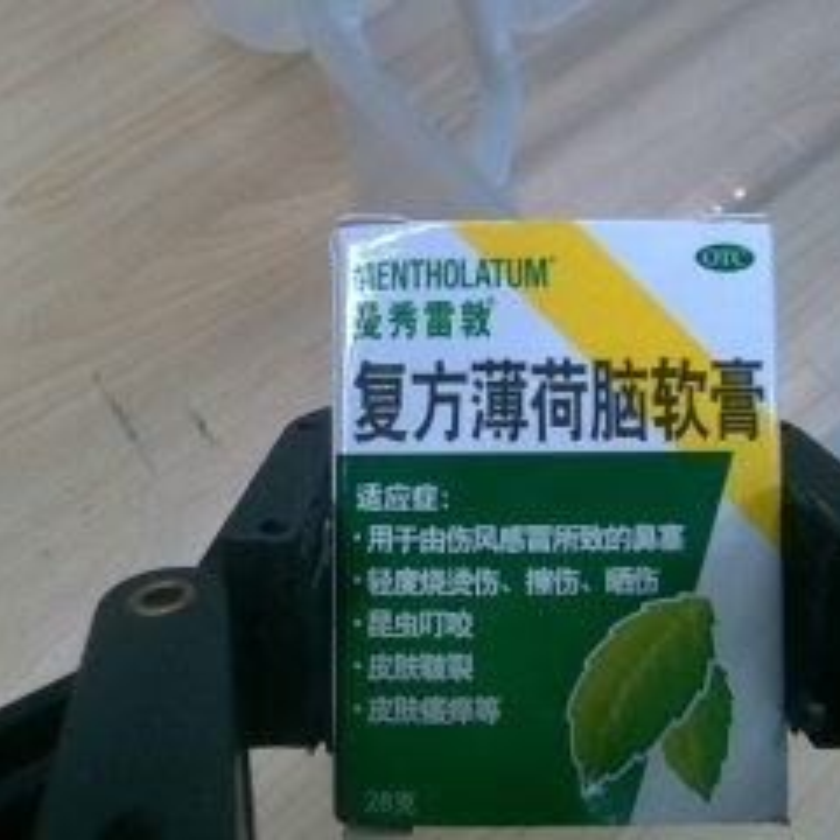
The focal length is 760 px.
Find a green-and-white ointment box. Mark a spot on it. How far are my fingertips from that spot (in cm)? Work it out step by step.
Where the fingertips would meet: at (520, 470), depth ~ 11.4 cm
Green-and-white ointment box: at (561, 656), depth ~ 7.8 cm
Ahead = object depth - fingertip depth = 7.8 - 11.4 = -3.6 cm
Right of the fingertips ~ 0.1 cm
Down from the fingertips ~ 1.7 cm
Distance = sqrt(ahead**2 + right**2 + down**2) = sqrt((-3.6)**2 + 0.1**2 + 1.7**2) = 4.0 cm
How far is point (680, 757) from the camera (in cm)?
7.7
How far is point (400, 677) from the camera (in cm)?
7.9
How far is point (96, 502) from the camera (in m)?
0.247
